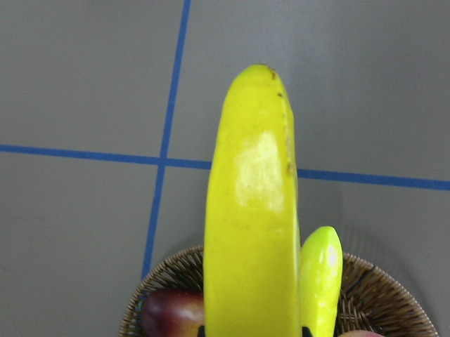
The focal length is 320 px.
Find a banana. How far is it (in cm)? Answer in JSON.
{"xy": [252, 236], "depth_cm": 12.3}
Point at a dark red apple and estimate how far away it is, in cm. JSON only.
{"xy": [172, 312], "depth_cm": 31.6}
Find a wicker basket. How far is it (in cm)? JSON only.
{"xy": [375, 305], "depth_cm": 32.1}
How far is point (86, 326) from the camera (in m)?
0.399
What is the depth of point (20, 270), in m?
0.433
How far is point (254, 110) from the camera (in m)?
0.144
